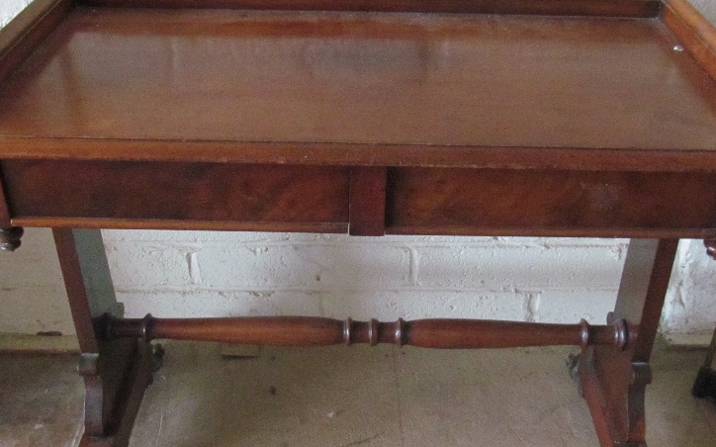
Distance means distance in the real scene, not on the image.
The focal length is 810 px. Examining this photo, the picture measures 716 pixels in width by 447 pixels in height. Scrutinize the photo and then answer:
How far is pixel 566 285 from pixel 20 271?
1.35 m

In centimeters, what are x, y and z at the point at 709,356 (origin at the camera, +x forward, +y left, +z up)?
(189, -83, -31)

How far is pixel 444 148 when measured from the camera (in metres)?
1.09

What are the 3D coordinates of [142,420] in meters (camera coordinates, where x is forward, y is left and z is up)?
(1.88, 0.50, -0.46)

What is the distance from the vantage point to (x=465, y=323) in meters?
1.72

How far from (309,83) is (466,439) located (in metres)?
0.97

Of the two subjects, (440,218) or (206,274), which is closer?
(440,218)

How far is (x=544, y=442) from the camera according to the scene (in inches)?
72.4

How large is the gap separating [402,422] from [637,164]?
1004 mm

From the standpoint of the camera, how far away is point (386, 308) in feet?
6.75

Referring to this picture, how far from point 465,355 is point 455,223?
968 millimetres

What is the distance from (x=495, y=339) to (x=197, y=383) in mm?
758

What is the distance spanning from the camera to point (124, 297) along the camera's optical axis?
204 centimetres

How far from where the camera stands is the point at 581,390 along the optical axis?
6.41 ft

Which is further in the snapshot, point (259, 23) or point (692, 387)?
point (692, 387)

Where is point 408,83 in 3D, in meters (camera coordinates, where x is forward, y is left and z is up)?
(1.26, -0.08, 0.22)

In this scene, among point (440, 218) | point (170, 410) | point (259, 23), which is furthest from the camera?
point (170, 410)

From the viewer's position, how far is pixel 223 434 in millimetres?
1846

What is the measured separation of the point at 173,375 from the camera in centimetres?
202

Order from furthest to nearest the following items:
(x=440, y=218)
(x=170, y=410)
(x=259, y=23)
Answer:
(x=170, y=410) → (x=259, y=23) → (x=440, y=218)

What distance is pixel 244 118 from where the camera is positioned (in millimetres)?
1155

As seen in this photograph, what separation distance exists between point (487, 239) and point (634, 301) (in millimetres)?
407

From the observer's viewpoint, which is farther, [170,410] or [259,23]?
[170,410]
